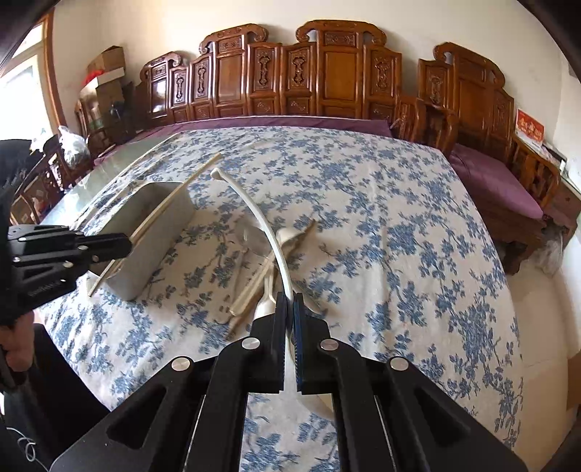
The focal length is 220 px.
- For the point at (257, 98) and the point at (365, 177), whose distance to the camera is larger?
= point at (257, 98)
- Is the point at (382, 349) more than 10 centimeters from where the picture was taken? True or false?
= True
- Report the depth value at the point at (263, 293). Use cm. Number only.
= 25.1
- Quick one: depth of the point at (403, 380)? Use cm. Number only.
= 5.8
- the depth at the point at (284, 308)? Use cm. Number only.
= 10.7
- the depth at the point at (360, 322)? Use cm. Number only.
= 21.9
